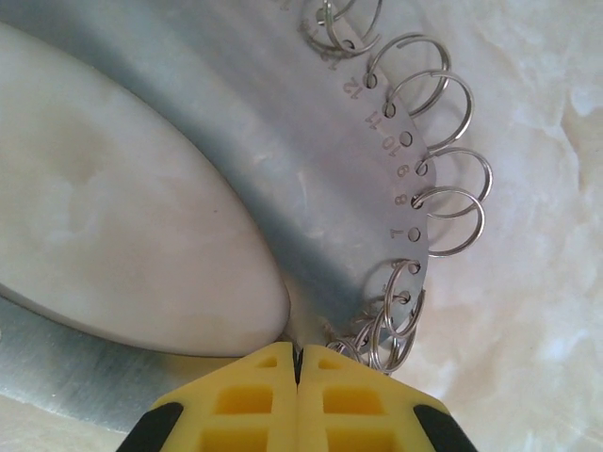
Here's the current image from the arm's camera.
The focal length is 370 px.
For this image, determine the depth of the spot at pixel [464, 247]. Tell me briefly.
12.2 cm from the camera.
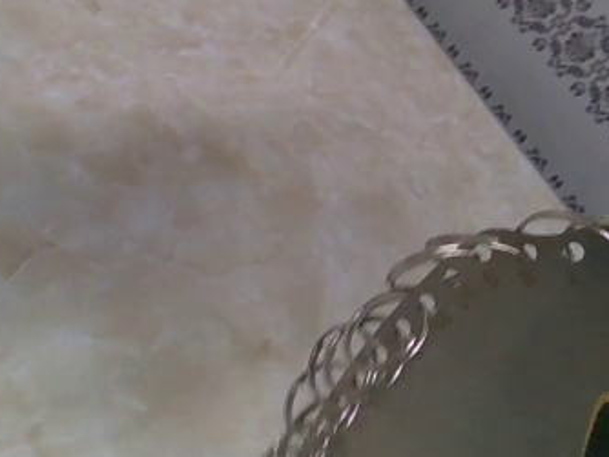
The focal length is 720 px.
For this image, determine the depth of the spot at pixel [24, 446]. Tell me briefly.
30.0 cm from the camera.
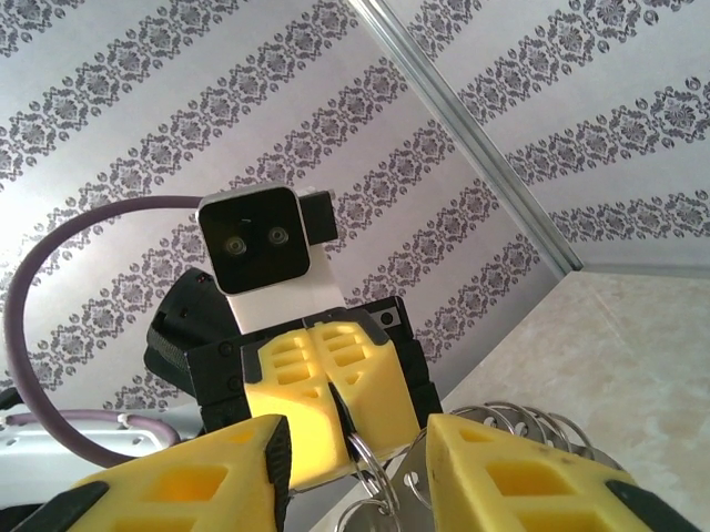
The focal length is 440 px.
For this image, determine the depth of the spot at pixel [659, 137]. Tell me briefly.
50.3 cm from the camera.
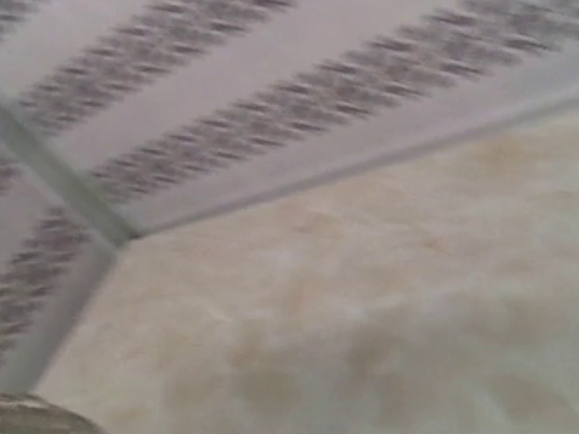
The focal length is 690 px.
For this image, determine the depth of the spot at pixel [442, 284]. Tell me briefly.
49.6 cm from the camera.
